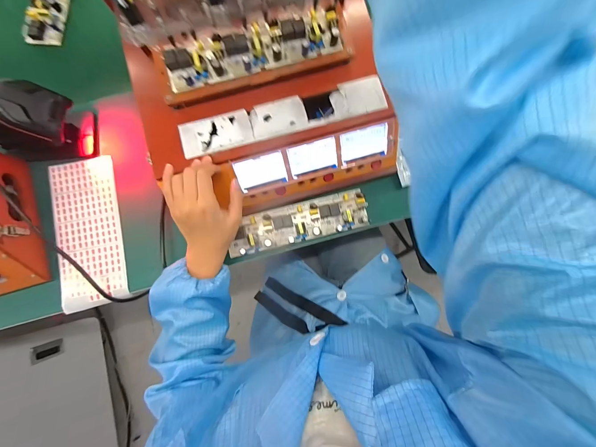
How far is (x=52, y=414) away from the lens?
77.9 centimetres

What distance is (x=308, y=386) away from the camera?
0.800 ft

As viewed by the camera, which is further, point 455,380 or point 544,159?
point 455,380

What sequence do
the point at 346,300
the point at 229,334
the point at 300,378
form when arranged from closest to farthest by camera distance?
1. the point at 300,378
2. the point at 346,300
3. the point at 229,334

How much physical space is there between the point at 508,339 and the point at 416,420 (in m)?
0.077

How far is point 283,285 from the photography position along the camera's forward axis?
608mm

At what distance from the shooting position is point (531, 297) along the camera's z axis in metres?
0.149

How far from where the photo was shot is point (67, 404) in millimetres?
827

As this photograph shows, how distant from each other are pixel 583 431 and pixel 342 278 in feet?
1.510

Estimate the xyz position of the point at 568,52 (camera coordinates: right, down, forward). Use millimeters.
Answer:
(133, -84, 132)

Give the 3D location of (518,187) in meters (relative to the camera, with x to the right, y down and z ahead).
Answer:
(0.129, -0.021, 0.156)

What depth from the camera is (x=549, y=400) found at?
138 millimetres

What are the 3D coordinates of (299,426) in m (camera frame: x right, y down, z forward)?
(0.001, 0.165, 0.218)

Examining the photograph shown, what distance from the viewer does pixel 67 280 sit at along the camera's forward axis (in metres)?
0.442

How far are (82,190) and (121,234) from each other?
0.341ft

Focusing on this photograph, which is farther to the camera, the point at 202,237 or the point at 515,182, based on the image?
the point at 202,237

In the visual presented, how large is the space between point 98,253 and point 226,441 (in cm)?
36.6

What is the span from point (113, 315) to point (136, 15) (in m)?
1.267

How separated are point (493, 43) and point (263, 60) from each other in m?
0.299

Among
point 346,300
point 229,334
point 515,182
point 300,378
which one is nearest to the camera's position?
point 515,182

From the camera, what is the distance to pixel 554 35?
0.428 feet

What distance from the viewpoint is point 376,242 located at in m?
0.580

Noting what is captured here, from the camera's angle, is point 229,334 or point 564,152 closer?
point 564,152
